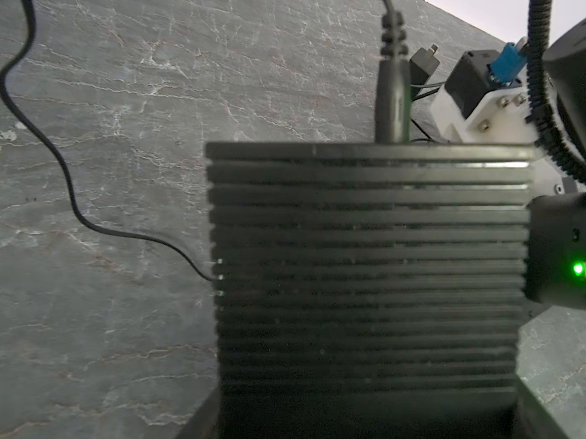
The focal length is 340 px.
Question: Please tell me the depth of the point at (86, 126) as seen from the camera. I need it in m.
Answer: 0.259 m.

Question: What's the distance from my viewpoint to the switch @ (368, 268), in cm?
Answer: 6.5 cm.

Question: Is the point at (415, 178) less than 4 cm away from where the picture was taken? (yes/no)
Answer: No.

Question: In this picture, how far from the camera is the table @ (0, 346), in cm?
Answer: 19.6 cm.

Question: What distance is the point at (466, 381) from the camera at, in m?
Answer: 0.066 m.

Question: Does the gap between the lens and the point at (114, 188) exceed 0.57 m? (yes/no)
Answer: No.

